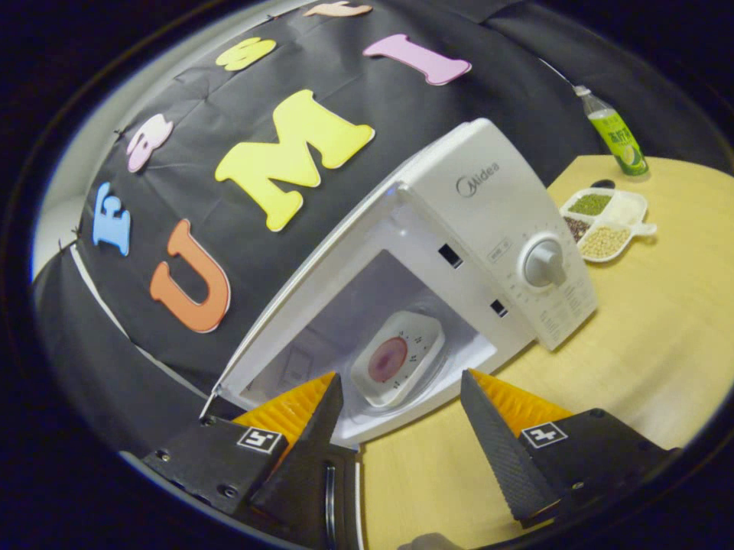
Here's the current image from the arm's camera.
Is the camera closer to the point at (x=469, y=197) than to the point at (x=520, y=131)?
yes

Tell me how far it is between the point at (x=289, y=171) and the point at (x=520, y=131). Use a full sentence.
The point at (x=520, y=131) lies at a distance from the point at (x=289, y=171) of about 0.593 meters.

What's the z-distance of the point at (x=551, y=247) from the camera? Use a full sentence.
In camera coordinates, the point at (x=551, y=247) has a depth of 0.138 meters.

How far back from the point at (x=453, y=182) is the point at (x=427, y=128) along the optical axis? Use a full sentence.
Along the optical axis, the point at (x=427, y=128) is offset behind the point at (x=453, y=182) by 0.328 meters.

what depth is the point at (x=289, y=171) at
Use a full sentence.
Measured from the camera, the point at (x=289, y=171) is 0.508 meters away.

